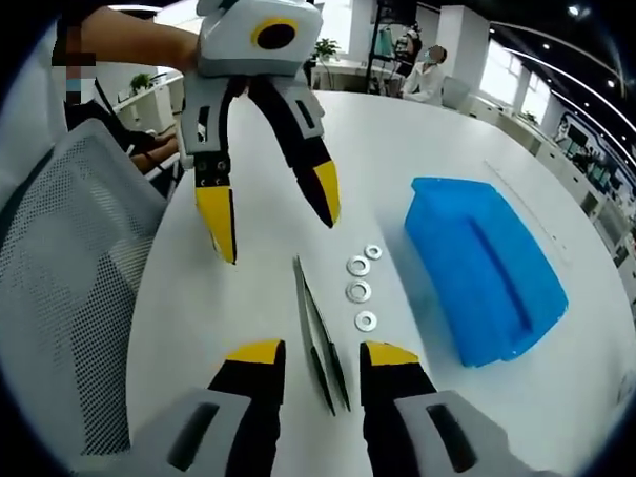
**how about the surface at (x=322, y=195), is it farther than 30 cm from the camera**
nope

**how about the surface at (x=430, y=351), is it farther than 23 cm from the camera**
nope

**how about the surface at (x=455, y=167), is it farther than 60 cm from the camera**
nope

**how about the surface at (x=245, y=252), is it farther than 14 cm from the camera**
yep

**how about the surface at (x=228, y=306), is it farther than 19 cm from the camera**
nope

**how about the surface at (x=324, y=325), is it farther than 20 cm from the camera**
nope

